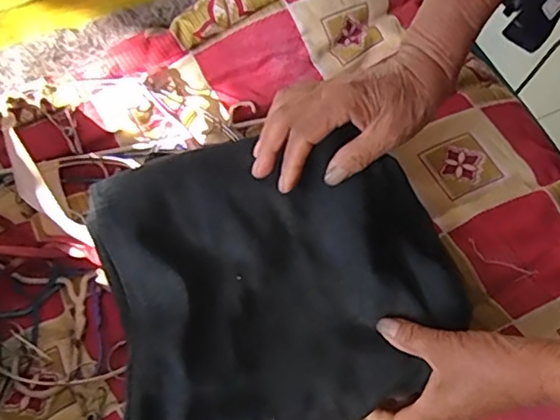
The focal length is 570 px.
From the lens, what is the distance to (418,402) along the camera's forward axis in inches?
15.36

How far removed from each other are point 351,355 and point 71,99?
0.366 meters

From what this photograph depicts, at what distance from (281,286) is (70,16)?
0.326 meters

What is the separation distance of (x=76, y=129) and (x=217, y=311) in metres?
0.257

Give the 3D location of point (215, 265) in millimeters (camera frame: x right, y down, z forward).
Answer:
(-48, 44, 449)

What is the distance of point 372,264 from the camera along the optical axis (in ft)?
1.390

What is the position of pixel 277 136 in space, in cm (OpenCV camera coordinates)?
(0.0, -5.4, 43.4)

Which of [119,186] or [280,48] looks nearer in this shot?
[119,186]

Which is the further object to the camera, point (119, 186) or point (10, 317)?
point (10, 317)

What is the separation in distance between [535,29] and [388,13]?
22.3cm

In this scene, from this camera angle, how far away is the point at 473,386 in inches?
13.98

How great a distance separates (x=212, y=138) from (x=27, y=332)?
0.234 m

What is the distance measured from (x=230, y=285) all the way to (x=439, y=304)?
0.158 metres

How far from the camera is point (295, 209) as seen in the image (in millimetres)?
463

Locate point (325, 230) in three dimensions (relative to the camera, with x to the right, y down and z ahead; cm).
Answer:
(3.7, 1.7, 45.5)

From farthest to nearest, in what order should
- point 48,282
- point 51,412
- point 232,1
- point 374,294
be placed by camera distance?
point 232,1, point 48,282, point 51,412, point 374,294

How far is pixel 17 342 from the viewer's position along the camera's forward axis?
19.31 inches

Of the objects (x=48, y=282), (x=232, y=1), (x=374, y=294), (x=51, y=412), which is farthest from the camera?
(x=232, y=1)

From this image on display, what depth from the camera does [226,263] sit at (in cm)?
45.1

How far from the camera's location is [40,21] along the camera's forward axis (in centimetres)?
56.1

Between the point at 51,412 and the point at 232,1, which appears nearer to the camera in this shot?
the point at 51,412

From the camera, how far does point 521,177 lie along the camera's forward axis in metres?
0.516

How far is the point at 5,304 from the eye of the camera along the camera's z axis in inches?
20.07
